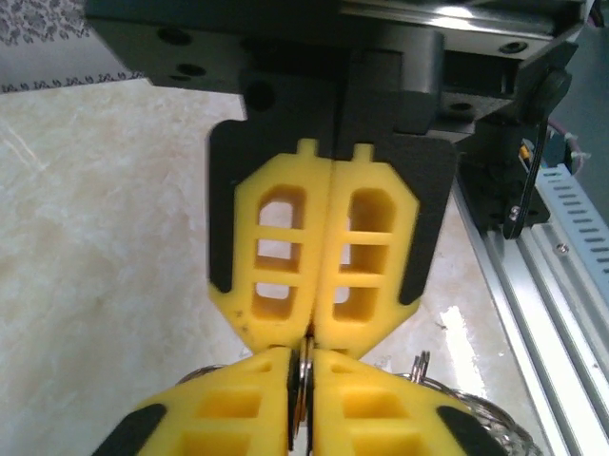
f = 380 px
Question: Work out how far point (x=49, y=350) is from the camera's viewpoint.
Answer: around 33.0 centimetres

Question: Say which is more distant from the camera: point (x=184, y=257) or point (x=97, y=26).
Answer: point (x=184, y=257)

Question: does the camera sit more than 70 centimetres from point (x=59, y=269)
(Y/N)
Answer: N

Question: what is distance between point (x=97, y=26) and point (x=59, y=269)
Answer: around 38.0 centimetres

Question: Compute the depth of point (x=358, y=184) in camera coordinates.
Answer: around 8.1 centimetres

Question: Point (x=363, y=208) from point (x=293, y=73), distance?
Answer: around 3.6 centimetres

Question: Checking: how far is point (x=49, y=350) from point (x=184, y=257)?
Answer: around 14.1 centimetres

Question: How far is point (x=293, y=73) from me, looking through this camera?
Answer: around 8.1 centimetres

